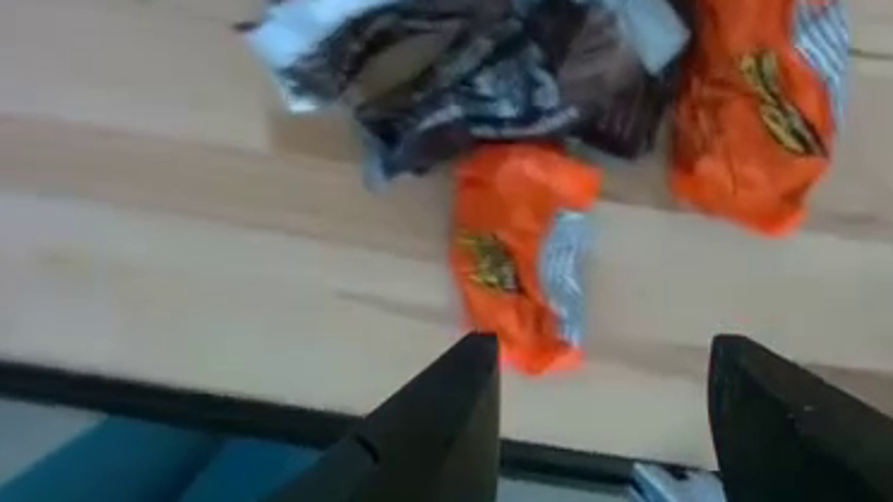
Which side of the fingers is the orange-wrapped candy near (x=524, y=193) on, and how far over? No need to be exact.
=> 2 cm left
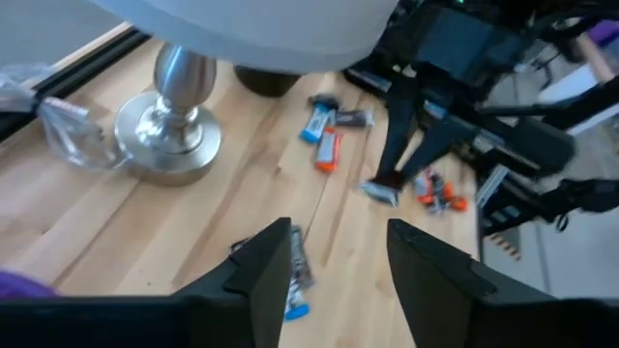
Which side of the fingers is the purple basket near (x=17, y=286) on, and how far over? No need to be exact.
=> 20 cm left
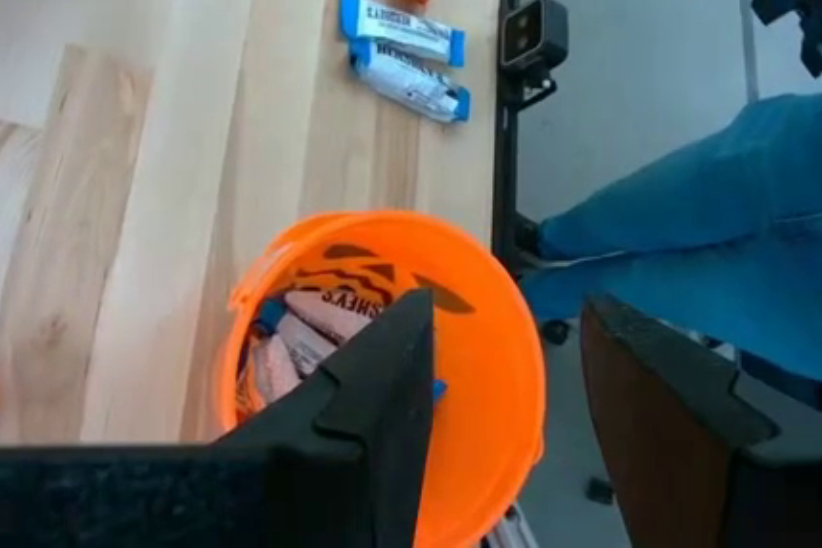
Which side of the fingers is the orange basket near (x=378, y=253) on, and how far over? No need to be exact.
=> 5 cm left
